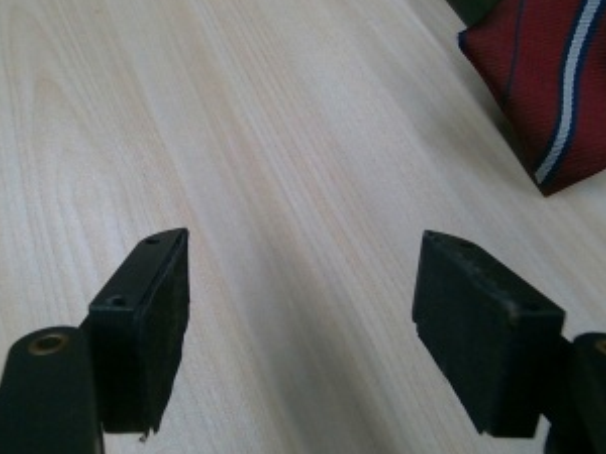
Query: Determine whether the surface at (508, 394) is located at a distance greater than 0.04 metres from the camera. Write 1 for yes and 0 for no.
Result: 1
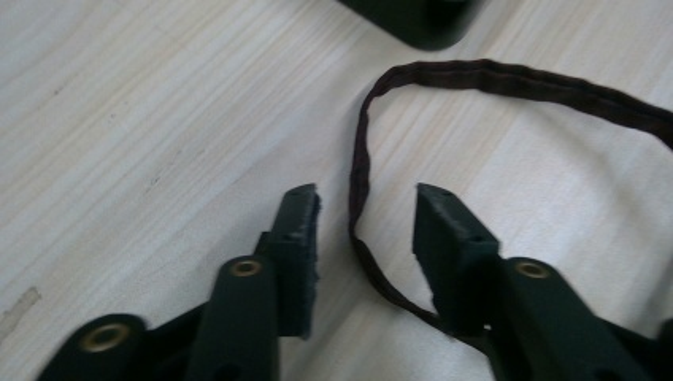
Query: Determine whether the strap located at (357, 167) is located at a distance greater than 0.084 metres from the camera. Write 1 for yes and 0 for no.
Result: 1
